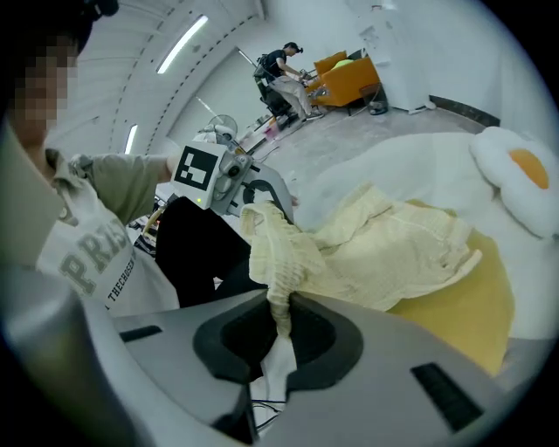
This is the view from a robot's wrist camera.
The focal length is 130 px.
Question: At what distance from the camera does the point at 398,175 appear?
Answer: Around 24.9cm.

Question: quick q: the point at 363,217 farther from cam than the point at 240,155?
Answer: yes

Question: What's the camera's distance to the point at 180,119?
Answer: The depth is 271.8cm.

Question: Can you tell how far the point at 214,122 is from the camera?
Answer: Depth: 293.5cm.

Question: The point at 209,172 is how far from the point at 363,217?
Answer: My estimate is 25.4cm.

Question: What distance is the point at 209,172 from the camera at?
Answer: About 15.6cm.

